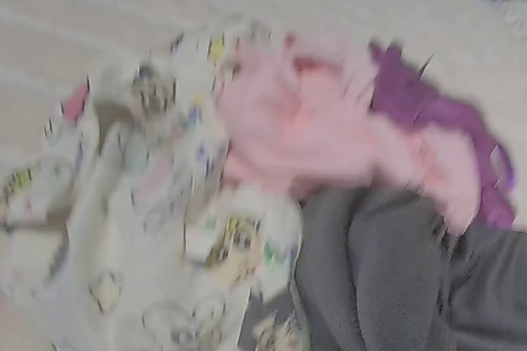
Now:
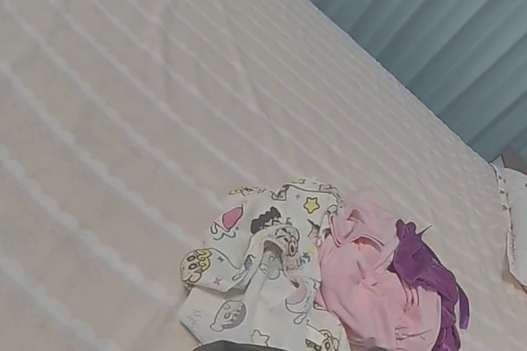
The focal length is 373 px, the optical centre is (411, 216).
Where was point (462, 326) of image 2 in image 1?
[508, 185]
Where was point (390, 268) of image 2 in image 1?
[373, 106]
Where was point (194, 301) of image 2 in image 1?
[17, 256]
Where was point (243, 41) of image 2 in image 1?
out of view
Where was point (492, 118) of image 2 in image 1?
out of view
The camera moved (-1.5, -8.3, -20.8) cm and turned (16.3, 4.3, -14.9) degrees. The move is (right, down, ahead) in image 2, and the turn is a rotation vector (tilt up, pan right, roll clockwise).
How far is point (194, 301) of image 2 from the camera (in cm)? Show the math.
In image 1: (17, 256)
Lens distortion: too large to triangulate
Estimated depth ≈ 33.0 cm
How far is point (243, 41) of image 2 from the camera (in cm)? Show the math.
In image 1: out of view, so can't triangulate
Estimated depth ≈ 72.4 cm
